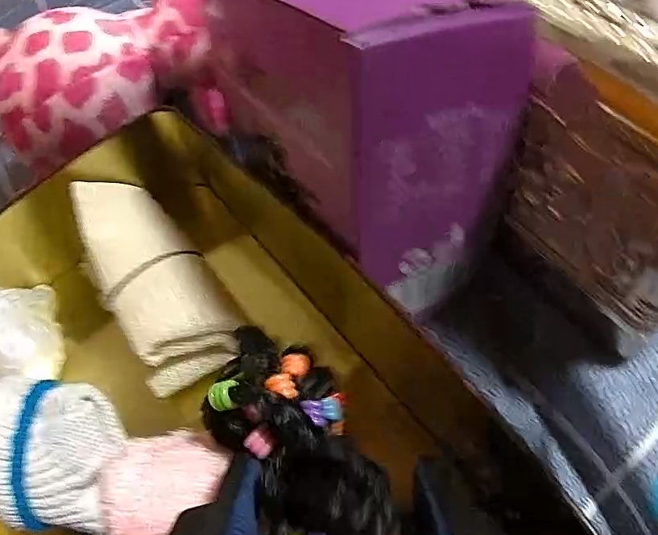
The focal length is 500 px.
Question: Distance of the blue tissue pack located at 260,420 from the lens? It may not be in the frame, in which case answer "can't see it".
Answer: can't see it

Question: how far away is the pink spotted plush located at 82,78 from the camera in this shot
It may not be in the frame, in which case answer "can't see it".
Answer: 199 mm.

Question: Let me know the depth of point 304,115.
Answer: 119 mm.

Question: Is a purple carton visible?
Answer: Yes.

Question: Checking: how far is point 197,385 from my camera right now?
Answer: 176 mm.

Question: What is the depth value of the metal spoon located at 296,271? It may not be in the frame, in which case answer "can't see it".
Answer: can't see it

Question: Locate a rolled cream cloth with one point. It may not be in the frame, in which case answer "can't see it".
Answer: 155,271

